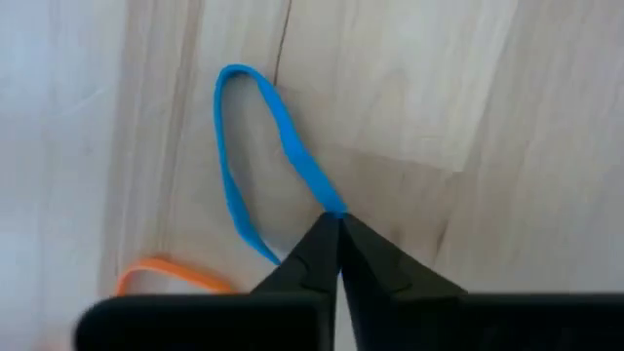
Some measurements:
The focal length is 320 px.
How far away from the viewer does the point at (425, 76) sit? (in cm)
Estimated at 9.7 cm.

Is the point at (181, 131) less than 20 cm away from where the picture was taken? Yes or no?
Yes

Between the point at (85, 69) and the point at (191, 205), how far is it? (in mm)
Roughly 56 mm in a straight line.

